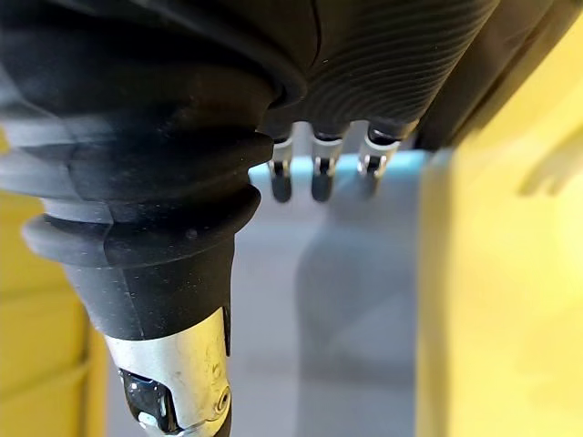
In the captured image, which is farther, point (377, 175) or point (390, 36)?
point (377, 175)

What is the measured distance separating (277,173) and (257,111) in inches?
3.74

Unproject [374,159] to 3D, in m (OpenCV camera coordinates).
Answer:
(0.049, -0.038, 0.150)

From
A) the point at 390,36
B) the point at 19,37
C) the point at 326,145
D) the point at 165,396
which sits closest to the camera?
the point at 19,37

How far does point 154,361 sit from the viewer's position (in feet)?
0.25

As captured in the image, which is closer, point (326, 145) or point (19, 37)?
point (19, 37)

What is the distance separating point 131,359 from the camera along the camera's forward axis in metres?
0.07

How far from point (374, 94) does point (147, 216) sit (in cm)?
6.8

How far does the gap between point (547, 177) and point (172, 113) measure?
20.6cm

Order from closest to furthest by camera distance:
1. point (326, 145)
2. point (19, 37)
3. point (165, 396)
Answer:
point (19, 37) < point (165, 396) < point (326, 145)

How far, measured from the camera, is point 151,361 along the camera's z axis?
76 mm

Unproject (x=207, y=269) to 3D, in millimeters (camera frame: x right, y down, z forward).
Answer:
(-19, 10, 68)

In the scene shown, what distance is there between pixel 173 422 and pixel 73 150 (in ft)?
0.28

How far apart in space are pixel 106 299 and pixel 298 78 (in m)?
0.07

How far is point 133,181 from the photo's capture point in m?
0.05

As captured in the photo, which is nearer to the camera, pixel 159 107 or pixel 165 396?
pixel 159 107

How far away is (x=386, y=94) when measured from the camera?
0.255 feet

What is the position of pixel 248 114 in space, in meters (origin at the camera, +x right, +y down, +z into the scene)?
(-0.008, -0.026, 0.061)

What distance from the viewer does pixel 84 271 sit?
6.2 centimetres

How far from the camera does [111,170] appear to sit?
0.05m

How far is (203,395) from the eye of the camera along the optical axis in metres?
0.09

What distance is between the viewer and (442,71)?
0.234 feet

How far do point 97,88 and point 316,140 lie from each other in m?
0.12
